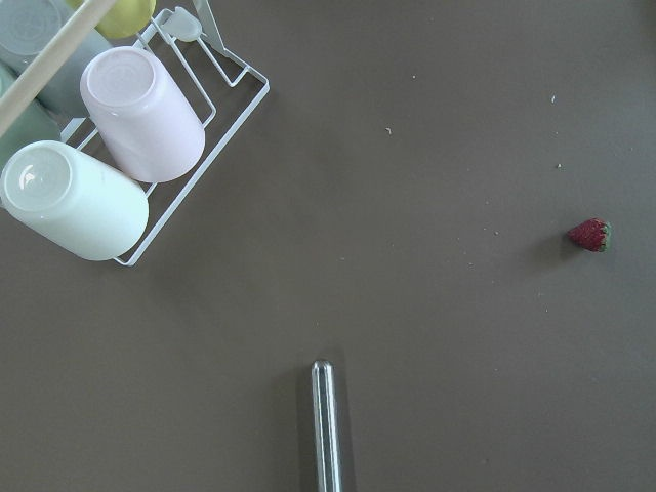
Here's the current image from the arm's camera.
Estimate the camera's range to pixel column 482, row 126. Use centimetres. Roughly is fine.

Roughly 49 centimetres

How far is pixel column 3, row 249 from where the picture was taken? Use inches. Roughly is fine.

Roughly 18 inches

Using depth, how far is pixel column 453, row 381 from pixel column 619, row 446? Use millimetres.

Roughly 173 millimetres

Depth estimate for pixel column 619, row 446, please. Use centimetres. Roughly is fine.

Roughly 46 centimetres

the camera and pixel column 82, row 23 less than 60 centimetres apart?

Yes

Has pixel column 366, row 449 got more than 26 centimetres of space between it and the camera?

Yes

